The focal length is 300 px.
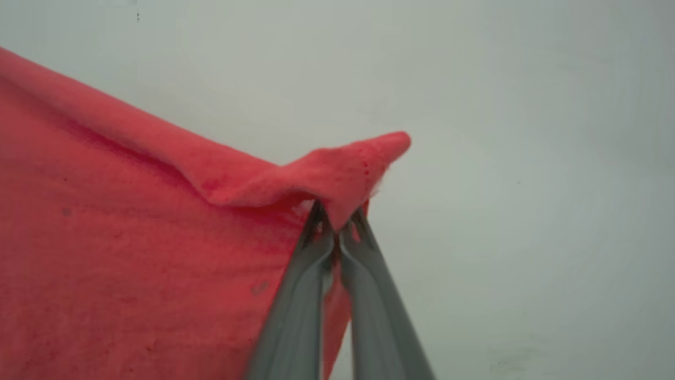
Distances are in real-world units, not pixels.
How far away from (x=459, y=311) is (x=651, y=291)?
0.272m

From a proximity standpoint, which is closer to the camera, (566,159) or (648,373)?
(566,159)

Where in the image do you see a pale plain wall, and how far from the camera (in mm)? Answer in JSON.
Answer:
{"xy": [554, 122], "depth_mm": 382}

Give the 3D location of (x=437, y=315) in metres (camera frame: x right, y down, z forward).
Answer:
(0.159, 0.199, 0.480)

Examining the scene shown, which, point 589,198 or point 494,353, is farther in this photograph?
point 494,353

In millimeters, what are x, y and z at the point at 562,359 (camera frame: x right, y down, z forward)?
(363, 273, 478)

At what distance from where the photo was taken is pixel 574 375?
48.5 centimetres

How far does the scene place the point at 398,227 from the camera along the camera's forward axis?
442 millimetres

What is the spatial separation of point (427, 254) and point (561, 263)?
187 millimetres

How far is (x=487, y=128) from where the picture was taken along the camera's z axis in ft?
1.281

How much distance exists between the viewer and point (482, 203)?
1.366 feet

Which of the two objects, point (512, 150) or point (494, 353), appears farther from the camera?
point (494, 353)

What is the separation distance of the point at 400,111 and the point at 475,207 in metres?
0.168

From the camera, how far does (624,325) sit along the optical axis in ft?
1.459

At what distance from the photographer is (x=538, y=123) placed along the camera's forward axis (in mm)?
383

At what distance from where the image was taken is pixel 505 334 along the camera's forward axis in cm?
47.6

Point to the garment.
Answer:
(94, 244)

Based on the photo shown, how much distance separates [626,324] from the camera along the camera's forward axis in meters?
0.444

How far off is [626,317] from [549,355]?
0.126m
